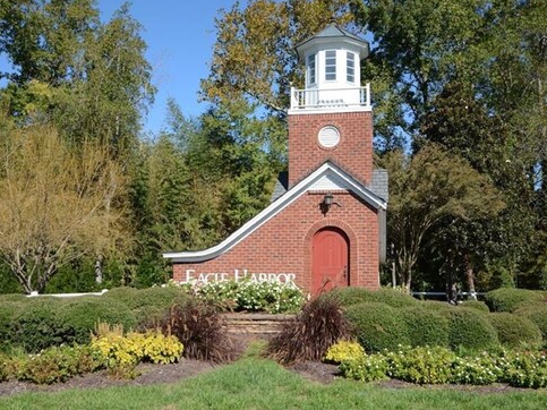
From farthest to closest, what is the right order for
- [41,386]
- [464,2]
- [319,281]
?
1. [464,2]
2. [319,281]
3. [41,386]

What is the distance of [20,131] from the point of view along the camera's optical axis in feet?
74.5

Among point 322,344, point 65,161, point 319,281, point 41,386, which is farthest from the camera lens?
point 65,161

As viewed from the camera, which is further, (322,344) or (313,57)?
(313,57)

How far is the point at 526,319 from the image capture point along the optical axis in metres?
9.43

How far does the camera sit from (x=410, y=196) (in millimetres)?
20715

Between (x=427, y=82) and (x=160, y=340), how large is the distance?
969 inches

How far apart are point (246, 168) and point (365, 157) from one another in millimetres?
11202

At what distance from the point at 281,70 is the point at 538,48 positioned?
13920 millimetres

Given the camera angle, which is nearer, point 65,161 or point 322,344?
point 322,344

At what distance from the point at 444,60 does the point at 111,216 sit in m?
17.5

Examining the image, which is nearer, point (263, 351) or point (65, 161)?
point (263, 351)

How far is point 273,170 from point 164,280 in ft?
25.8

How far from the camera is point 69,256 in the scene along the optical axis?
64.1 feet

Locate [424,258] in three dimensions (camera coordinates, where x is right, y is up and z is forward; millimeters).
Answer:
(7015, -2506, 25270)

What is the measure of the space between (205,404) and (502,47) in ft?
86.3

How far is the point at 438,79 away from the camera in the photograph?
2846 cm

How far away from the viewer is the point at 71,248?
1995 centimetres

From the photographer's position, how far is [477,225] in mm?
21194

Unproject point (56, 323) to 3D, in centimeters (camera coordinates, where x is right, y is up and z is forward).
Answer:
(-339, -185, 861)

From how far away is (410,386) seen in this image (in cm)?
724

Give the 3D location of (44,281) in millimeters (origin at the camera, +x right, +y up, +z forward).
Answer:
(-7636, -2558, 18474)

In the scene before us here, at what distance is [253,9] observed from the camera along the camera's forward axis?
1190 inches
